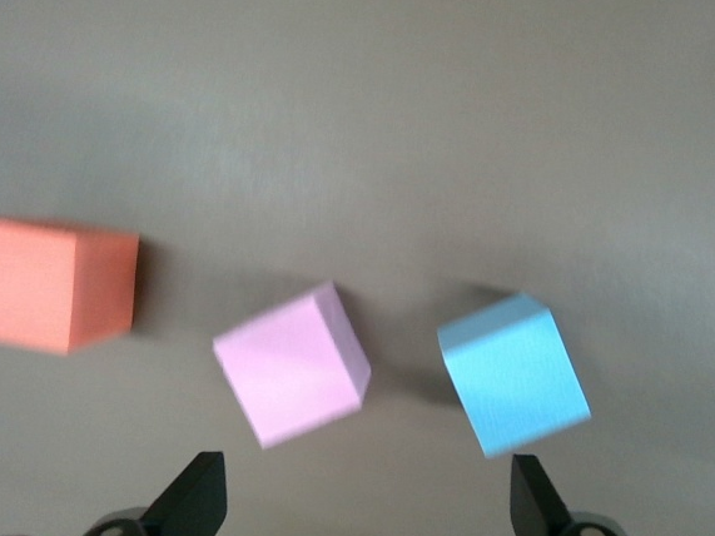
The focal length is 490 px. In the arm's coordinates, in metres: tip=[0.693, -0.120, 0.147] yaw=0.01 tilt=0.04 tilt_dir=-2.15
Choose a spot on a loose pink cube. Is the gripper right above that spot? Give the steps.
Loose pink cube: at (293, 365)
Spot straight below the gripper: (388, 365)
Error right in the image ≈ -0.047 m
Error up in the image ≈ 0.016 m
Image right, in the arm's axes = (cos(yaw), sin(yaw)) = (cos(0.01), sin(0.01)) = (1.000, 0.010)
Image up, in the arm's axes = (-sin(yaw), cos(yaw)) = (-0.010, 1.000)
Move = error right × image right + error up × image up = -0.047 × (1.000, 0.010) + 0.016 × (-0.010, 1.000) = (-0.047, 0.016) m
Target = tip + move = (0.693, -0.120) + (-0.047, 0.016) = (0.646, -0.104) m
Length of the move = √((-0.047)² + 0.016²) = 0.050 m
Lined up (within 0.02 m)? 0.050 ≥ 0.02, so no
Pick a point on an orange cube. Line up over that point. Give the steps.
Orange cube: at (64, 284)
Spot straight below the gripper: (388, 365)
Error right in the image ≈ -0.165 m
Error up in the image ≈ 0.061 m
Image right, in the arm's axes = (cos(yaw), sin(yaw)) = (cos(0.01), sin(0.01)) = (1.000, 0.010)
Image up, in the arm's axes = (-sin(yaw), cos(yaw)) = (-0.010, 1.000)
Move = error right × image right + error up × image up = -0.165 × (1.000, 0.010) + 0.061 × (-0.010, 1.000) = (-0.166, 0.059) m
Target = tip + move = (0.693, -0.120) + (-0.166, 0.059) = (0.527, -0.061) m
Length of the move = √((-0.166)² + 0.059²) = 0.176 m
Lined up before moving (within 0.02 m)? 0.176 ≥ 0.02, so no
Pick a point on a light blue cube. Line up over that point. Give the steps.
Light blue cube: at (515, 375)
Spot straight below the gripper: (388, 365)
Error right in the image ≈ 0.068 m
Error up in the image ≈ 0.010 m (measured parallel to the ground, though from here the point appears below the landing spot)
Image right, in the arm's axes = (cos(yaw), sin(yaw)) = (cos(0.01), sin(0.01)) = (1.000, 0.010)
Image up, in the arm's axes = (-sin(yaw), cos(yaw)) = (-0.010, 1.000)
Move = error right × image right + error up × image up = 0.068 × (1.000, 0.010) + 0.010 × (-0.010, 1.000) = (0.068, 0.011) m
Target = tip + move = (0.693, -0.120) + (0.068, 0.011) = (0.761, -0.109) m
Length of the move = √(0.068² + 0.011²) = 0.069 m
Lined up before moving (within 0.02 m)? 0.069 ≥ 0.02, so no
